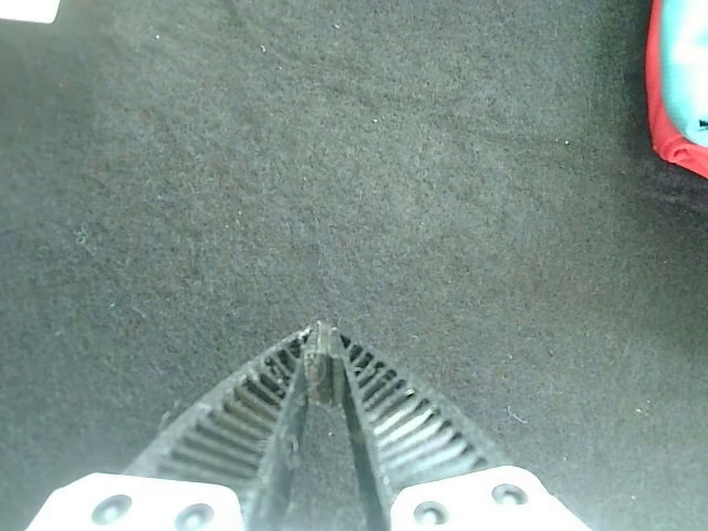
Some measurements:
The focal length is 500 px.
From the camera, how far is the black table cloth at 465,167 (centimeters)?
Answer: about 17.3 centimeters
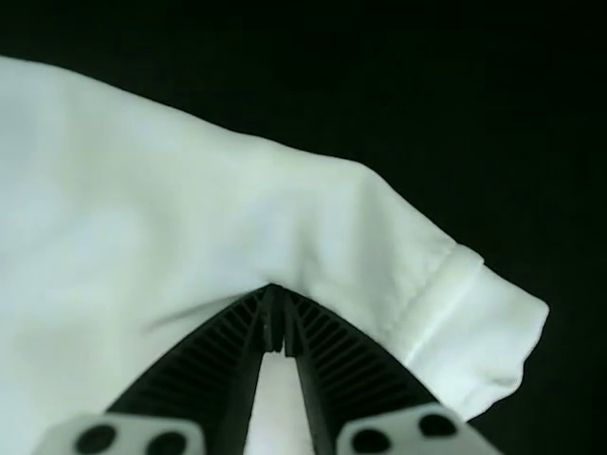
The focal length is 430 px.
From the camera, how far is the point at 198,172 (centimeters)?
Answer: about 13.8 centimeters
